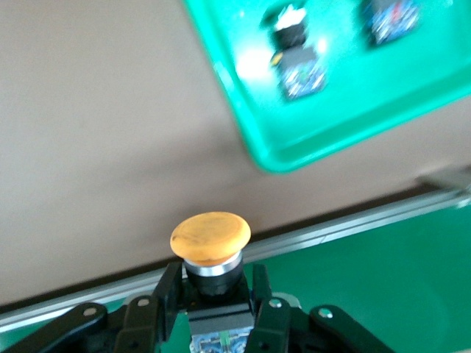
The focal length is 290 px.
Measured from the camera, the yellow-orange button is 0.13 metres away.
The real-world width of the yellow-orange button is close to 0.04 metres.
